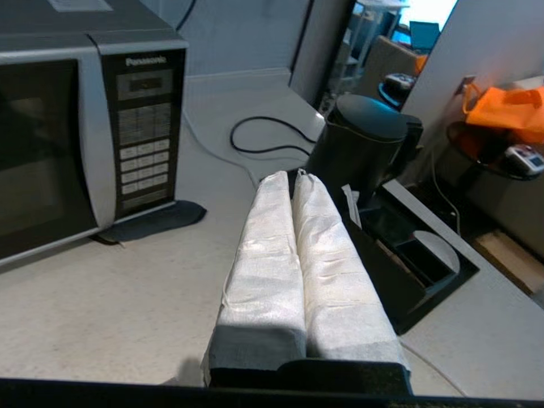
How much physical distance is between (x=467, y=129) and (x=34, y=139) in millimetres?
1650

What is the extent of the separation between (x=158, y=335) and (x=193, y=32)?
67.3 cm

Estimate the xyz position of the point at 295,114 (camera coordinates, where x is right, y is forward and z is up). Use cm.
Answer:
(5.7, 93.4, 22.9)

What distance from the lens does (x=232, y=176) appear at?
706 mm

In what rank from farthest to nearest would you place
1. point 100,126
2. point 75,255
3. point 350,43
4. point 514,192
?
point 514,192 → point 350,43 → point 75,255 → point 100,126

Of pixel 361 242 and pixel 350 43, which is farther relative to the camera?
pixel 350 43

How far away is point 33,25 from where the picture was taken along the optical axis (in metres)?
0.351

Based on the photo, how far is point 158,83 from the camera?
1.298ft

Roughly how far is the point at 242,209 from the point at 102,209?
249 millimetres

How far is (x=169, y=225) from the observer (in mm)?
559

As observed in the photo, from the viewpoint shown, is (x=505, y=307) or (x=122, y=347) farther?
(x=505, y=307)

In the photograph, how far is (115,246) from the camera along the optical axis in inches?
20.68

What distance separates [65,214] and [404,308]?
0.448m

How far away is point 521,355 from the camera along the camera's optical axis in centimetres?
55.0

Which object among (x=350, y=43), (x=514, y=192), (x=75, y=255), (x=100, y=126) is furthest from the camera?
(x=514, y=192)

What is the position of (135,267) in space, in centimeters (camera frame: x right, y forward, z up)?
(-19.8, 51.1, -9.1)

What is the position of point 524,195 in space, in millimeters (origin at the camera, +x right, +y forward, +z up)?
(1096, 1626, 38)

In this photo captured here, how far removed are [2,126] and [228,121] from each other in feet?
1.809

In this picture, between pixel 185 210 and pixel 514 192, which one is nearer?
pixel 185 210

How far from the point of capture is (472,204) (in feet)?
5.929

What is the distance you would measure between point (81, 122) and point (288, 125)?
58.4cm

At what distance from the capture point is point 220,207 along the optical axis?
63.4 cm

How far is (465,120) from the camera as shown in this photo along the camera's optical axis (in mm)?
1667
